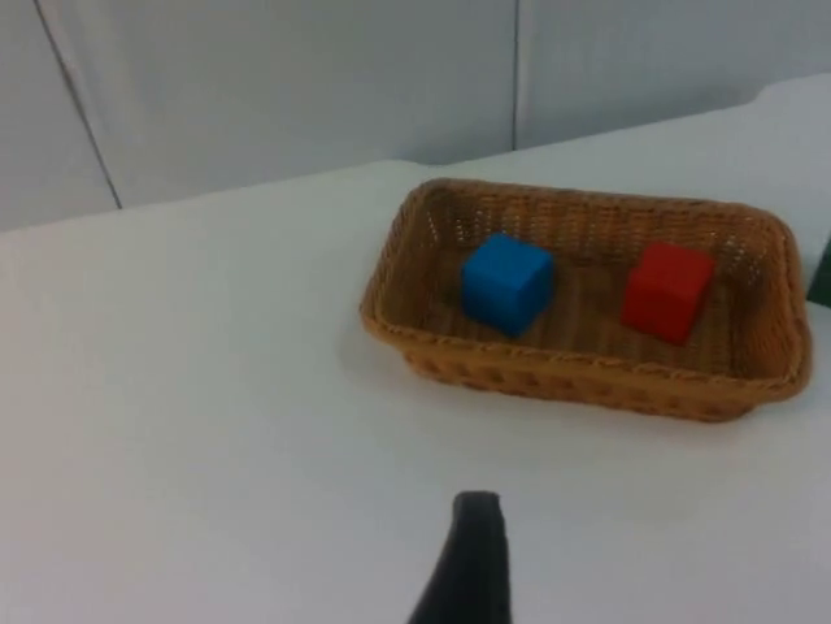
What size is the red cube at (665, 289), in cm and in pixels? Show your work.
True size ≈ 6.8 cm
Opposite edges: (648, 334), (682, 247)
Size in pixels = sqrt((682 - 648)^2 + (334 - 247)^2) = 93 px
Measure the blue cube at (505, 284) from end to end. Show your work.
True size ≈ 6.7 cm
Opposite edges: (487, 324), (526, 243)
Size in pixels = sqrt((526 - 487)^2 + (324 - 243)^2) = 90 px
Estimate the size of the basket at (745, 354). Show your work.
True size ≈ 29.1 cm
Opposite edges: (374, 273), (805, 321)
Size in pixels = sqrt((805 - 374)^2 + (321 - 273)^2) = 434 px
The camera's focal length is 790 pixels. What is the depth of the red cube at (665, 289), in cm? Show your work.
Distance from the camera = focal length * true size / size in pixels = 790 * 6.8 / 93 = 57.8 cm
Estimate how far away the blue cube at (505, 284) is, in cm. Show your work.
Distance from the camera = focal length * true size / size in pixels = 790 * 6.7 / 90 = 58.8 cm
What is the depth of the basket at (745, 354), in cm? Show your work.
Distance from the camera = focal length * true size / size in pixels = 790 * 29.1 / 434 = 53.0 cm
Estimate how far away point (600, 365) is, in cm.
50.1
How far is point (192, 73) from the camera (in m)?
0.69
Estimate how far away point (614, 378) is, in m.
0.50
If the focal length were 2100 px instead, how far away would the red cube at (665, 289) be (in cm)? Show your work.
Distance from the camera = focal length * true size / size in pixels = 2100 * 6.8 / 93 = 153.5 cm
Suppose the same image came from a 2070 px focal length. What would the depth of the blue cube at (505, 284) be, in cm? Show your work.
Distance from the camera = focal length * true size / size in pixels = 2070 * 6.7 / 90 = 154.1 cm
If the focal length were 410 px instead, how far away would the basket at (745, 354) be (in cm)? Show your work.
Distance from the camera = focal length * true size / size in pixels = 410 * 29.1 / 434 = 27.5 cm
